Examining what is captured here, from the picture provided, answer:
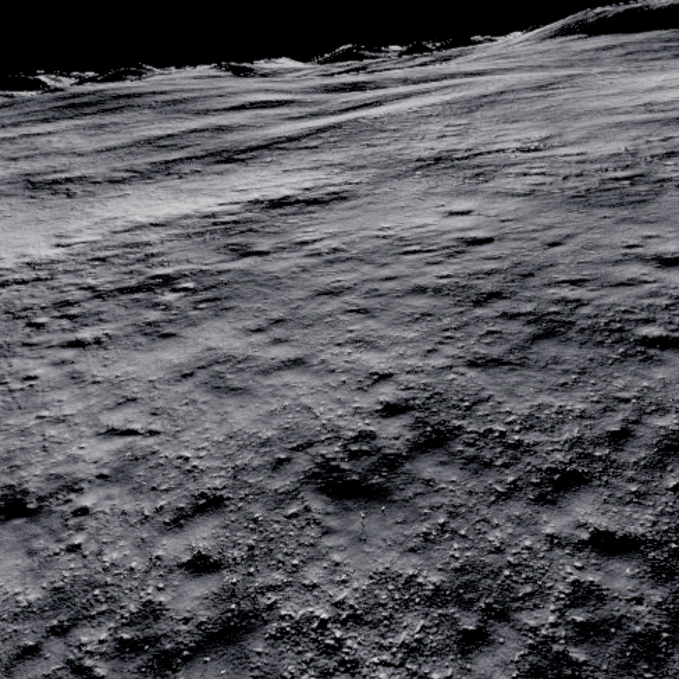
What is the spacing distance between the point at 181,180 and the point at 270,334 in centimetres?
2582

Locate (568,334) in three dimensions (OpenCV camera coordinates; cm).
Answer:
(510, -11, 950)

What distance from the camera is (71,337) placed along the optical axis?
13.8 m

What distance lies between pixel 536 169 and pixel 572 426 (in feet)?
51.9

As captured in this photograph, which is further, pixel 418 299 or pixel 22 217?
pixel 22 217

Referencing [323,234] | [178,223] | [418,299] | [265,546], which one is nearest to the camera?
[265,546]

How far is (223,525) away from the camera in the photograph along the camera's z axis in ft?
23.8

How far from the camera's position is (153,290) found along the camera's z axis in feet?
52.6

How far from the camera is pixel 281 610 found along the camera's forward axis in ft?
19.7

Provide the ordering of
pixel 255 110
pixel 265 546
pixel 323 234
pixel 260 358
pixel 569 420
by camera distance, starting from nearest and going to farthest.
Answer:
pixel 265 546
pixel 569 420
pixel 260 358
pixel 323 234
pixel 255 110

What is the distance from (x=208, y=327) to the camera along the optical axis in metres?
12.9

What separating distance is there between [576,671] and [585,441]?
3425 mm

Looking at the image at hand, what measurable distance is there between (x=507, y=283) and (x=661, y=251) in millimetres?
4238

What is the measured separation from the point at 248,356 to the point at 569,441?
7395mm

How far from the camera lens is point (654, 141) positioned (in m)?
19.4

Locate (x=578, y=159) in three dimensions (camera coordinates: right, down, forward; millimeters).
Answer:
(10782, -8112, 19312)

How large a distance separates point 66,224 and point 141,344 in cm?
1793

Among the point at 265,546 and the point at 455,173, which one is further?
the point at 455,173

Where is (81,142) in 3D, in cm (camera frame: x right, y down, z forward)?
(-2894, -2227, 5315)

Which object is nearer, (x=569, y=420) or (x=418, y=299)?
(x=569, y=420)

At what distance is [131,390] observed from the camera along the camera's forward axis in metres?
10.9

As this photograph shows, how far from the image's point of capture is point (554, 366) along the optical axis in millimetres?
8804

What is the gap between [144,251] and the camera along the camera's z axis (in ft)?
66.0
